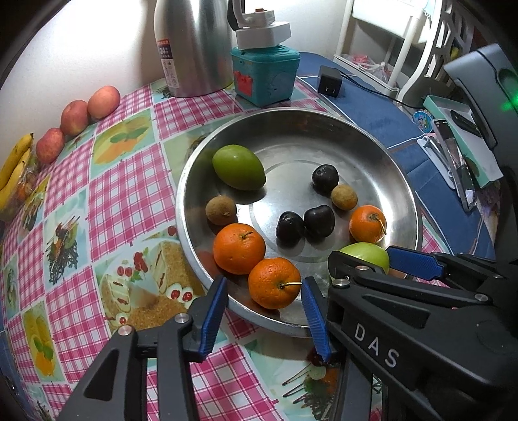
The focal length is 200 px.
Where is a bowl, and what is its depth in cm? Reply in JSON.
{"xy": [292, 141], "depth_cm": 22.0}
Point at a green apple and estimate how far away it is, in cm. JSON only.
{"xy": [367, 252], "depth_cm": 13.7}
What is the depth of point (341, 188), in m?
0.18
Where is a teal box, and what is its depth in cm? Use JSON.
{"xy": [265, 73], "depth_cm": 20.0}
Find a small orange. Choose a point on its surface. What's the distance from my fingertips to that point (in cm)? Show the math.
Where the fingertips would meet: pixel (262, 279), depth ≈ 13.1 cm
Small orange: pixel (268, 278), depth ≈ 12.7 cm
Ahead = object depth - fingertip depth = 12.7 - 13.1 = -0.4 cm
Right of the fingertips ≈ 0.4 cm
Down from the fingertips ≈ -0.2 cm
Distance = sqrt(ahead^2 + right^2 + down^2) = sqrt((-0.4)^2 + 0.4^2 + (-0.2)^2) = 0.6 cm
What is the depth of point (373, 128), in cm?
25.3
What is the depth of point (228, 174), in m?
0.17
